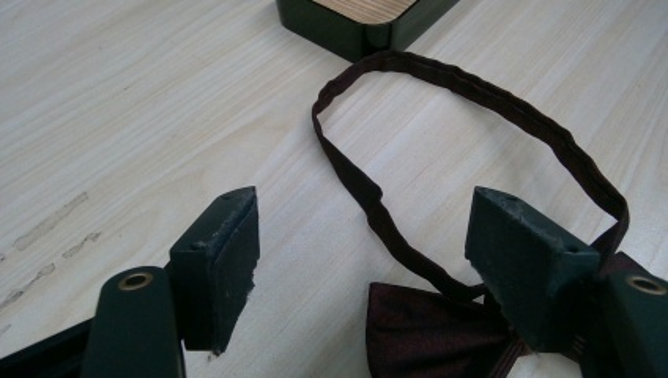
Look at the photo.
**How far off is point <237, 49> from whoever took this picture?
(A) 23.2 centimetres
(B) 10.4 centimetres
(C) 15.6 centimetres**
(A)

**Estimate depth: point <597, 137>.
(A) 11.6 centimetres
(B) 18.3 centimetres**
(B)

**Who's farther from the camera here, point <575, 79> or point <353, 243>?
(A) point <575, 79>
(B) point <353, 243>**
(A)

